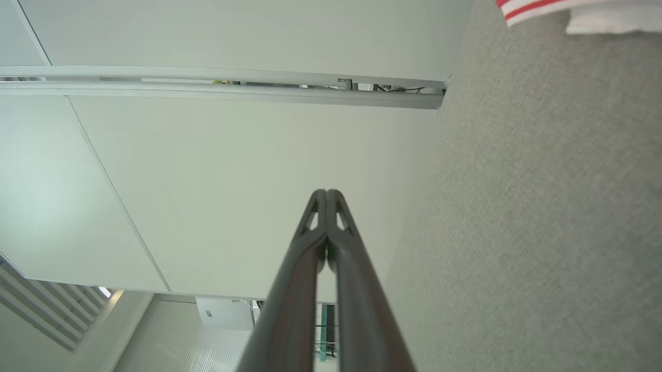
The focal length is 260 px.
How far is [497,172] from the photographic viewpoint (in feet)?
0.68

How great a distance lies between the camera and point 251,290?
1.21m

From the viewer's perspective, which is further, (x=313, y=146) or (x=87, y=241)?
(x=87, y=241)

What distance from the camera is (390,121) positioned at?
0.69 m

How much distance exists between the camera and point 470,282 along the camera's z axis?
0.24m

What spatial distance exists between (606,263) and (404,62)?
0.58 metres

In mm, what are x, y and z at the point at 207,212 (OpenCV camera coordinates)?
(-451, 110, 933)

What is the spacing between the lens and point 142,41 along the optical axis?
61.6 centimetres

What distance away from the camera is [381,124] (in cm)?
69.0

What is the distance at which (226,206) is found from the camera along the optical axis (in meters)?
0.91

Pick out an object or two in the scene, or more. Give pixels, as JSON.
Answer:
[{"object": "garment", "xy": [543, 8]}]

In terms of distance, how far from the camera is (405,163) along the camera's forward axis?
75.1cm

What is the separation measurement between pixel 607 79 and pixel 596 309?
0.12m

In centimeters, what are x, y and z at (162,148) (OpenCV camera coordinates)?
(-52.6, -11.0, 79.0)

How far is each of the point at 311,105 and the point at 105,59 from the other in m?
0.56

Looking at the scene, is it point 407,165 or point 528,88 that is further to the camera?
point 407,165

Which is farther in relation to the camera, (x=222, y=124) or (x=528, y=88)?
(x=222, y=124)

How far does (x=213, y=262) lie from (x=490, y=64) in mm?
1182
